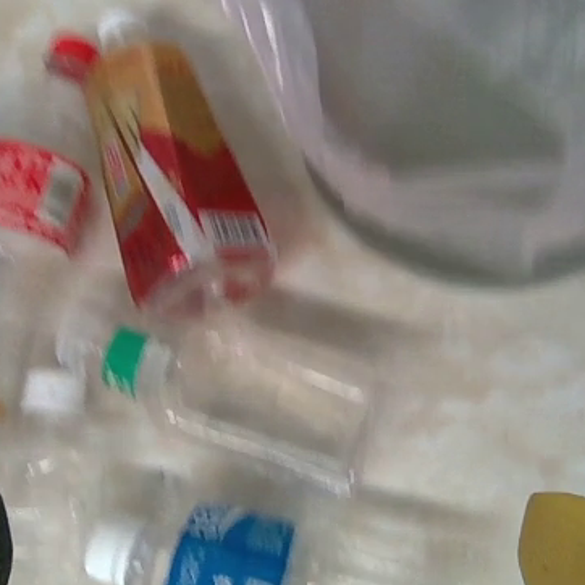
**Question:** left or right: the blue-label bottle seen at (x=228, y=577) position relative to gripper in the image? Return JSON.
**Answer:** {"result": "left"}

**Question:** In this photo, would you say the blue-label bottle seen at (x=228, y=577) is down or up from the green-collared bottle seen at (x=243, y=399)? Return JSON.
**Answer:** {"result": "down"}

